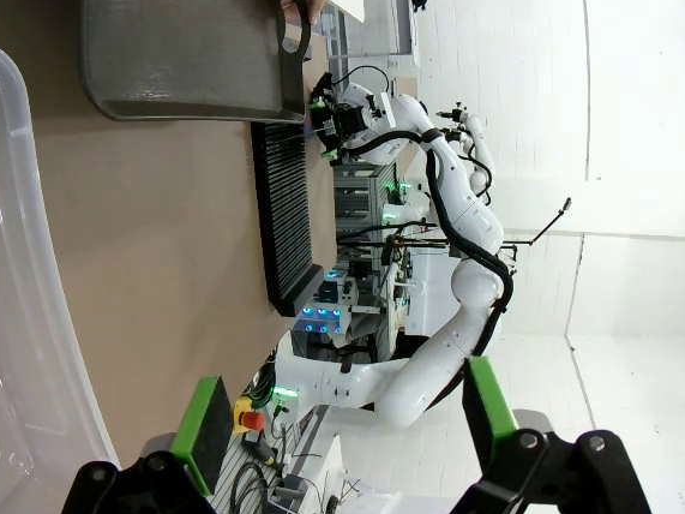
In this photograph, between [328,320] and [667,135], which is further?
[667,135]

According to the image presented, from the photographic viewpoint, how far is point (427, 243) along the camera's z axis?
272.2cm

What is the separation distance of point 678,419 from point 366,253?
3629 millimetres

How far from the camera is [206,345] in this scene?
56.6cm

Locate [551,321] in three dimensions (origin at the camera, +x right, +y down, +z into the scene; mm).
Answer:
(2514, 773, 4794)

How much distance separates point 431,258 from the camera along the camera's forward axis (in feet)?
9.143

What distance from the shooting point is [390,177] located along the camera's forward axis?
2899mm

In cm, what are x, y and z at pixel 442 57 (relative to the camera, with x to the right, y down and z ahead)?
(100.9, -200.2, 398.2)

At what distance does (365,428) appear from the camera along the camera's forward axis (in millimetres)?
3912

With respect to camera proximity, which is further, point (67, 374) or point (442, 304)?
point (442, 304)

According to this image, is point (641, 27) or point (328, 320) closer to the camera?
point (328, 320)

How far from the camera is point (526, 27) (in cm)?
364.7

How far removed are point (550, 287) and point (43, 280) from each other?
5142mm

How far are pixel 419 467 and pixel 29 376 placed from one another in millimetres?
3731

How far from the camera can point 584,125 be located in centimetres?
388.3

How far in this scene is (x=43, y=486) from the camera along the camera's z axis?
280 millimetres

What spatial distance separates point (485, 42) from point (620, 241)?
264.2cm

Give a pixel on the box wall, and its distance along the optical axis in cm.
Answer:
[20,199], 19.4 cm
